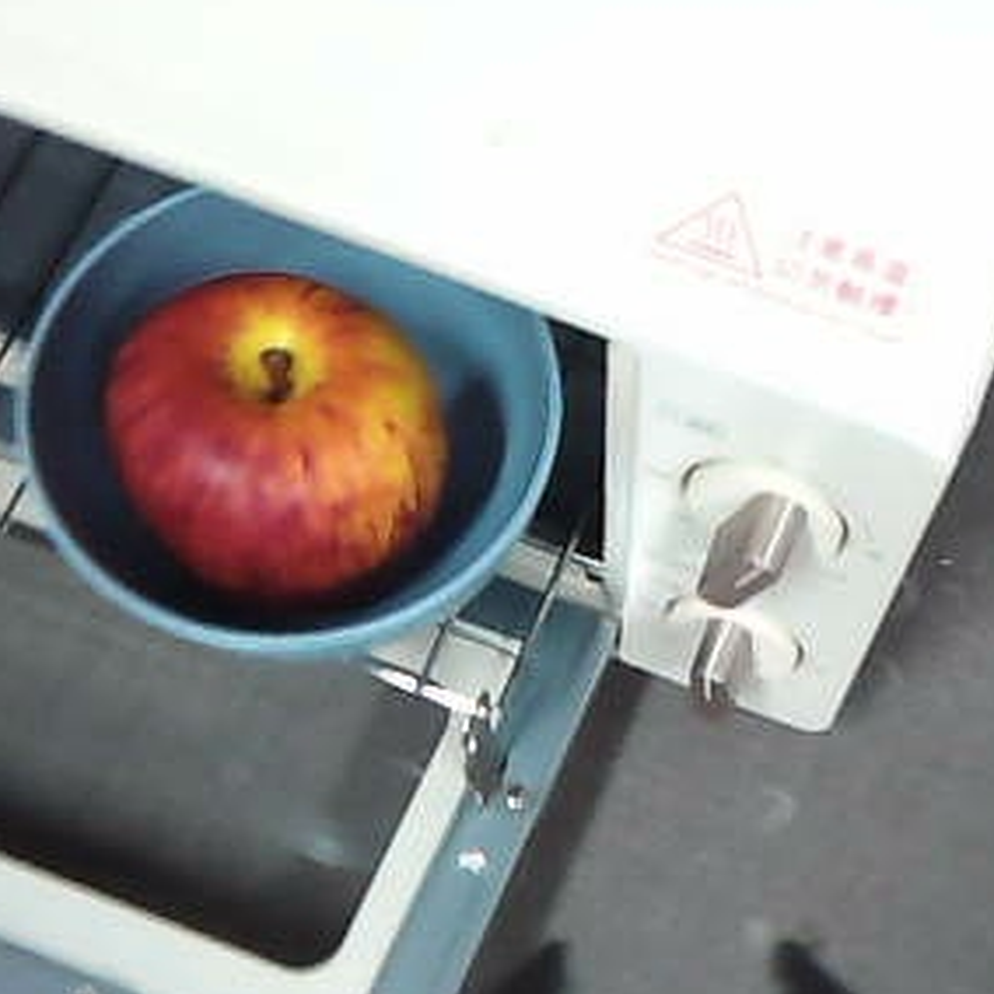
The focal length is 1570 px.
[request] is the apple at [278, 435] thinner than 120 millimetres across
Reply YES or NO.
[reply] YES.
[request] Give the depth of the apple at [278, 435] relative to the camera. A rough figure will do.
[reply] Somewhere near 33 centimetres.
